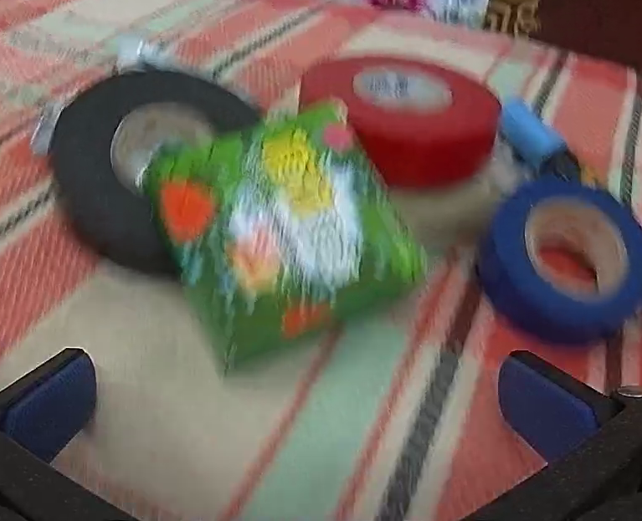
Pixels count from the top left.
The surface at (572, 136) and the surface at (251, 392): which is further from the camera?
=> The surface at (572, 136).
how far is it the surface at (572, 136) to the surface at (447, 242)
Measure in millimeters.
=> 111 millimetres.
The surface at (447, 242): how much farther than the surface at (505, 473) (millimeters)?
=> 63 millimetres.
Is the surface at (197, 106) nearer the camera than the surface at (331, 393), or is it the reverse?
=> The surface at (331, 393).
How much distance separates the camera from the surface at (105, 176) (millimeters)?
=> 186 millimetres.
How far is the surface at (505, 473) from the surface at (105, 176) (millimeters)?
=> 145 millimetres.
